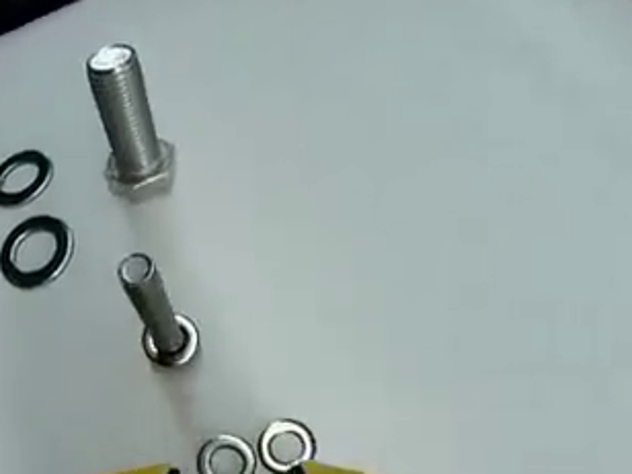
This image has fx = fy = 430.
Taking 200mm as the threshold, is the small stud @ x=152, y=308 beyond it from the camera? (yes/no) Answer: no
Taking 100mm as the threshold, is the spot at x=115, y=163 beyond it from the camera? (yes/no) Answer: yes
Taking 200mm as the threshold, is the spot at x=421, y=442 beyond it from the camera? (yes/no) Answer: no
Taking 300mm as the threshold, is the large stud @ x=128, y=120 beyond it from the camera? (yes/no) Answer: no
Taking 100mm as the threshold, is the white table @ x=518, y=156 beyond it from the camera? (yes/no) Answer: yes
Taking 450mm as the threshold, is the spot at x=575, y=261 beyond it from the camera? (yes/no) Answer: no
